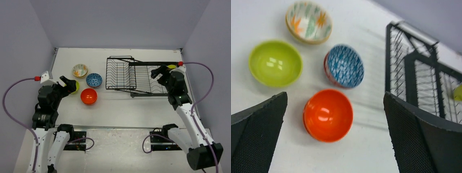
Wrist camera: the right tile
width check, the floral bowl at (309, 22) vs 7.6 centimeters: is it wider
Answer: Yep.
Distance, the blue patterned bowl at (344, 65) to the orange bowl at (328, 115) (centimeters)? Round it.
Answer: 16
In this picture, how far from the camera is the blue patterned bowl at (344, 65) (centimeters)? Round it.
Answer: 46
Checking: how far is the orange bowl at (328, 115) from my camera right now (centimeters)? Round it.
Answer: 38
please estimate depth for the lime bowl at (275, 63)
(in centimeters) Round it.
Answer: 37
